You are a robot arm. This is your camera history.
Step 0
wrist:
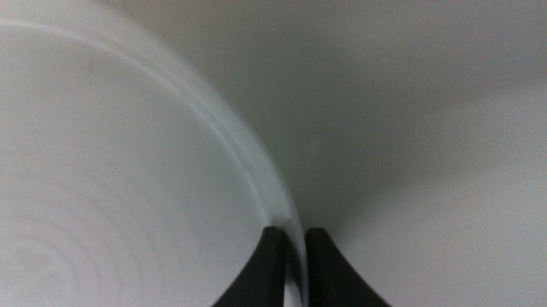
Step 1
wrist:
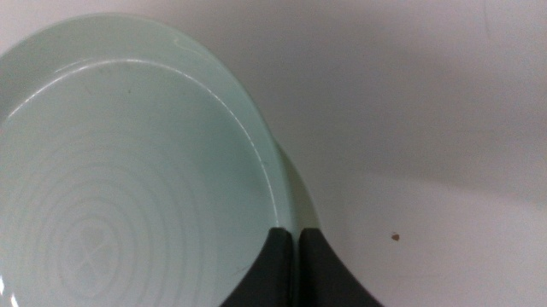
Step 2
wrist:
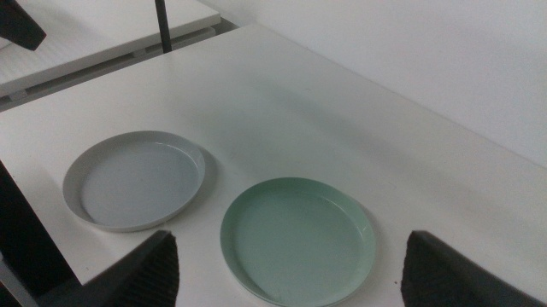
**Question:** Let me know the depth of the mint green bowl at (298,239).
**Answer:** 46.6 cm.

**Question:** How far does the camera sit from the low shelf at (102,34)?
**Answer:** 87.1 cm.

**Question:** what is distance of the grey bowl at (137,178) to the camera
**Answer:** 53.9 cm.

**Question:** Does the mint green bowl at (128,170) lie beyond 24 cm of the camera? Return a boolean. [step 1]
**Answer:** False

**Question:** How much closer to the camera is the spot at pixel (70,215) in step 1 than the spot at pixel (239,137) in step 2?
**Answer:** 42.3 cm.

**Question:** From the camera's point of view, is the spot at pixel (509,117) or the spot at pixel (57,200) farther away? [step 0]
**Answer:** The spot at pixel (57,200).

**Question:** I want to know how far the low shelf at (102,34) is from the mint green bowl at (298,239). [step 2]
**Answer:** 68.6 cm.

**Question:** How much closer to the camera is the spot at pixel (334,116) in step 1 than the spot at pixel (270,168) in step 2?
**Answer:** 38.9 cm.

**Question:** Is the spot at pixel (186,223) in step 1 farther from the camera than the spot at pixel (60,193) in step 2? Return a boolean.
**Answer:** False

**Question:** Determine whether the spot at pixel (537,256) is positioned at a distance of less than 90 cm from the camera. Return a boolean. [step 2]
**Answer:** True

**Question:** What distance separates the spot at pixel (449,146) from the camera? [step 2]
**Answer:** 60.7 cm.

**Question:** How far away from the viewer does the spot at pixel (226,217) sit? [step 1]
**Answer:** 16.6 cm.

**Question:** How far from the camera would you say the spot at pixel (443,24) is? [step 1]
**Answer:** 17.1 cm.

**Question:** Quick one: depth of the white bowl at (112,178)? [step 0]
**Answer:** 12.9 cm.

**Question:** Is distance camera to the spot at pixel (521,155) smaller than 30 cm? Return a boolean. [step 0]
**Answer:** True

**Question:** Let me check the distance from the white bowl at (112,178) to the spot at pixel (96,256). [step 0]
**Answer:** 2.9 cm.

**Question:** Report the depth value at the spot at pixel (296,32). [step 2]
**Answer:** 85.2 cm.

